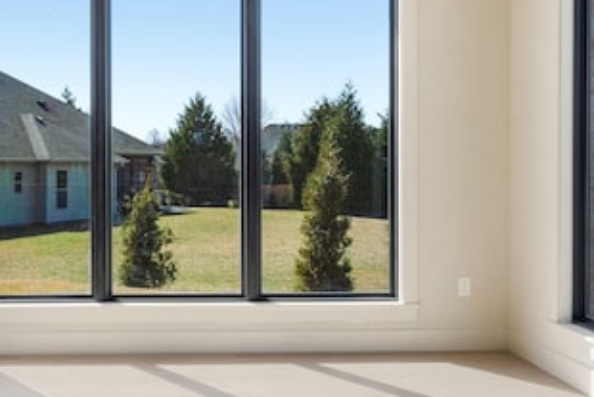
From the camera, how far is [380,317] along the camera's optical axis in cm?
483

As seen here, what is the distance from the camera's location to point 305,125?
4.85m

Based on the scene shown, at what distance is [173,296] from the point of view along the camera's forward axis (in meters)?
4.76

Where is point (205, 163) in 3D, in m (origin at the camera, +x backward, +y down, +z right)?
(-4.78, -0.21, -0.56)

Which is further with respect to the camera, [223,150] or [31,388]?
[223,150]

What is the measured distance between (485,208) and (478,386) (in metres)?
1.17

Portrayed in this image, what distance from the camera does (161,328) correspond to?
183 inches

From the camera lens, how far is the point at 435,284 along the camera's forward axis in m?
4.89

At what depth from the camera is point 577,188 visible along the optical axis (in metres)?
4.38

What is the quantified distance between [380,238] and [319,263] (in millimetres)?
408

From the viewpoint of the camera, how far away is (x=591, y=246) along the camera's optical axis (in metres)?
4.34

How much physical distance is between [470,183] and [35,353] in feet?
9.12

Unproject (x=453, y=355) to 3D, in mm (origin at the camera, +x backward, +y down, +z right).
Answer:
(-4818, 917, 897)

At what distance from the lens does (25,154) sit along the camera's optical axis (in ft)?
15.2

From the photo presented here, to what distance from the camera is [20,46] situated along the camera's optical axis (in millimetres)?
4554

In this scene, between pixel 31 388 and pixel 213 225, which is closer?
pixel 31 388

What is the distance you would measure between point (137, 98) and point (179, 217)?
2.54ft

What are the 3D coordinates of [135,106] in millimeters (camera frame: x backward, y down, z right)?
(-4699, -563, -990)

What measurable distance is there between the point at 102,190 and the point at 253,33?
4.35 ft

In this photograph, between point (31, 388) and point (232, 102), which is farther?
point (232, 102)

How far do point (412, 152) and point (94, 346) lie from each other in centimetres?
221
